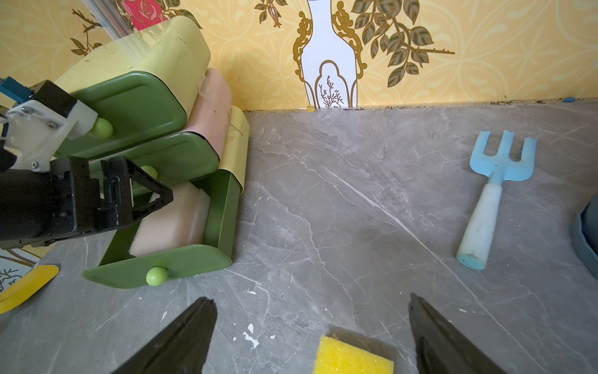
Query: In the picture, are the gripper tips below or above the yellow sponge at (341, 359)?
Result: The gripper tips appear above the yellow sponge at (341, 359) in the picture.
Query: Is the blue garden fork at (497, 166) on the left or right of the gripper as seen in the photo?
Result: That's right.
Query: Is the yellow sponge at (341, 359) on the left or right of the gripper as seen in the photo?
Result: That's right.
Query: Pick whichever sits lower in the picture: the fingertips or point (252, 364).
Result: In the picture, point (252, 364) appears lower than the fingertips.
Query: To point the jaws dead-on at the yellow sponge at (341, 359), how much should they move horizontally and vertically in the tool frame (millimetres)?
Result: You'd move 33 millimetres right and 138 millimetres down.
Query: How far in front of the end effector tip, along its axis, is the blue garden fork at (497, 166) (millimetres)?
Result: It's 192 millimetres.
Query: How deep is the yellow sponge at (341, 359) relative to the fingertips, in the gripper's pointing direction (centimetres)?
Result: About 5.0 centimetres along the axis.
